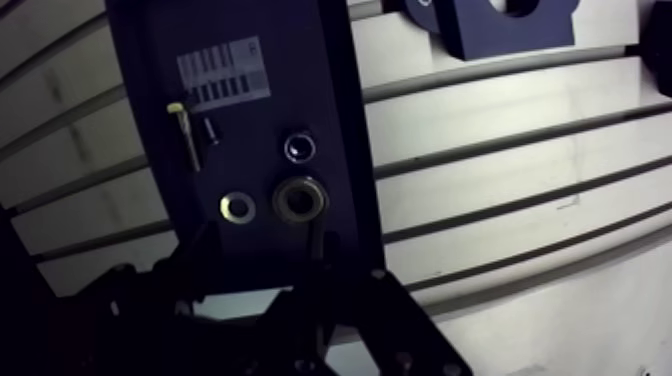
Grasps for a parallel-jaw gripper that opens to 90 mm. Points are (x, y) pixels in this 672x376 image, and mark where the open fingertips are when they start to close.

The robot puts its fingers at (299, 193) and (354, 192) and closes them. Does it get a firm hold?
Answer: No

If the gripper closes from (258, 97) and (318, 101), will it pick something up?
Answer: No

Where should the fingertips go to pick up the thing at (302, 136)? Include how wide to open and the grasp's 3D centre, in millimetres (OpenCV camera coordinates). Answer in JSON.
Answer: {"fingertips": [[267, 142], [333, 143]], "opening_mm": 39, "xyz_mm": [-18, -32, 222]}

